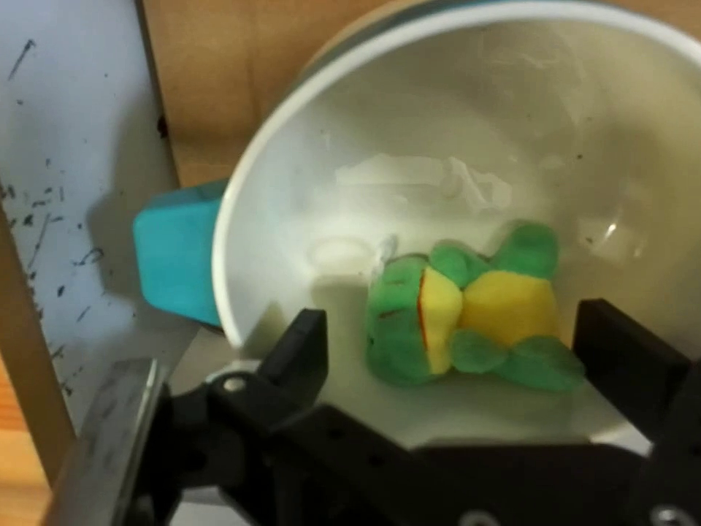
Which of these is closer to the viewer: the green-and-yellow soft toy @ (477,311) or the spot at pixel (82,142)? spot at pixel (82,142)
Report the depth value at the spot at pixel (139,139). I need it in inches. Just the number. 6.2
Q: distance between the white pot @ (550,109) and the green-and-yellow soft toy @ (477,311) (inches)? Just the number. 2.4
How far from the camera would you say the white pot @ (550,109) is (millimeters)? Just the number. 148
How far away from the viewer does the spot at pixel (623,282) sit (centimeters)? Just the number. 15.6
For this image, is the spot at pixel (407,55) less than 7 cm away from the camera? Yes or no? no
